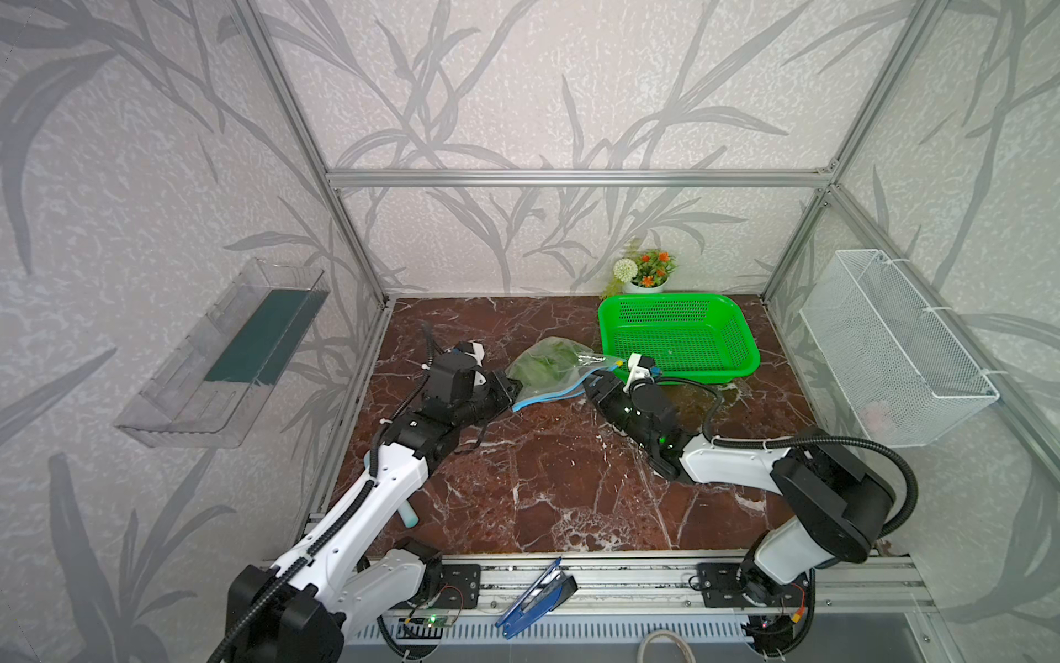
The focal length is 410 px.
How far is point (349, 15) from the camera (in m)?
0.738
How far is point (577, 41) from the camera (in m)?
0.775
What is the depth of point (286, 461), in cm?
85.3
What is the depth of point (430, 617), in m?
0.722
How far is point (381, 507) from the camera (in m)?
0.475
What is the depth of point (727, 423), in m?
0.970
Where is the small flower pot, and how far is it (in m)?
(649, 272), 1.091 m
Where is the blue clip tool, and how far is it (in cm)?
(547, 589), 72.4 cm
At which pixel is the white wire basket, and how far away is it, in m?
(886, 375), 0.808 m
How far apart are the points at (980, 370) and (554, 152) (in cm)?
86.5
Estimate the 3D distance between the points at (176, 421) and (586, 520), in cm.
71.0
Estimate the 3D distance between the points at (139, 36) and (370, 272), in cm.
65.1
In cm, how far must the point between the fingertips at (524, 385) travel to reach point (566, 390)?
8.3
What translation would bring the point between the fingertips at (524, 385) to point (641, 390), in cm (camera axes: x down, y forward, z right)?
-0.6, -10.7, 20.5
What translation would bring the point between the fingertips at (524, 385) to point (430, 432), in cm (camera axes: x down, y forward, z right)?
3.2, -23.3, -10.9
